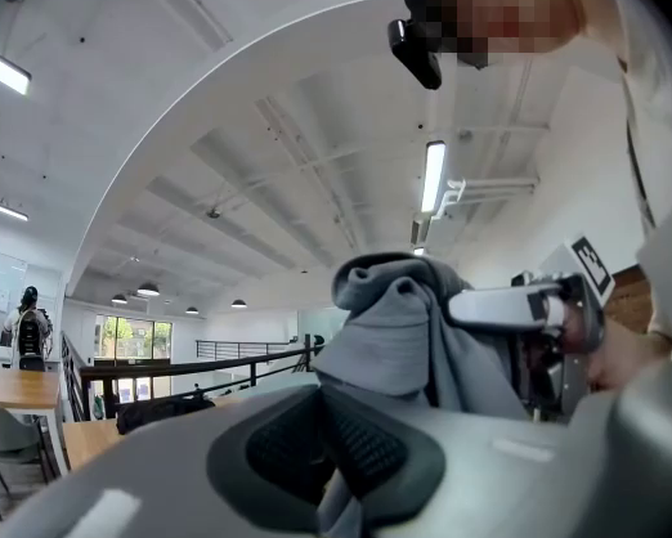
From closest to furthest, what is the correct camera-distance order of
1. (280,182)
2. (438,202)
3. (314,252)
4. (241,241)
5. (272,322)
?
1. (438,202)
2. (280,182)
3. (241,241)
4. (314,252)
5. (272,322)

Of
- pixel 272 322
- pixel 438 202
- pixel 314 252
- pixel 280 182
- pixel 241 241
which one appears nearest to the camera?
pixel 438 202

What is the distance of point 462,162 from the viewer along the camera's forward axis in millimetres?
2342

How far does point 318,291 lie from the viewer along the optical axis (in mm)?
6038

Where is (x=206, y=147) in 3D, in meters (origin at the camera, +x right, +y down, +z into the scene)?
(-1.685, -1.700, 2.097)

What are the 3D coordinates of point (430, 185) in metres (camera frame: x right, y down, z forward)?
(1.153, -1.017, 2.218)

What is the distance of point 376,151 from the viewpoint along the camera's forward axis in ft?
7.90

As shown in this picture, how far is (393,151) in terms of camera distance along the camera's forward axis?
2385mm

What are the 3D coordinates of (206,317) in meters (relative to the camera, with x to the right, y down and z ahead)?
(-5.200, 1.886, 6.664)

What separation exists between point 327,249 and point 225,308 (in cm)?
453.0

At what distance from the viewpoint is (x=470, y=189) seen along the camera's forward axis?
7.167 feet

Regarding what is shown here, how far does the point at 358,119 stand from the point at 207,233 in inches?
158.46

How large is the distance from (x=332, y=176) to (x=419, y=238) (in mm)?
1848

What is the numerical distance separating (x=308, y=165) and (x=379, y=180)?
127.5 cm

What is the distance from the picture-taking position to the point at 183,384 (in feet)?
18.75

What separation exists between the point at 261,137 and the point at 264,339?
584.4 centimetres

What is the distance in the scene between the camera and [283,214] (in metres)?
3.84

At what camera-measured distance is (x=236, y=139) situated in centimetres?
213.4

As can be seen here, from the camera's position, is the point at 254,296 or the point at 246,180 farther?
the point at 254,296

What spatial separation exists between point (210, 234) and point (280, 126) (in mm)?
3402

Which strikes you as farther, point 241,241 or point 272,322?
point 272,322

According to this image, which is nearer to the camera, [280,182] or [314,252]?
[280,182]

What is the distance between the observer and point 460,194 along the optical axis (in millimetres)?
2169
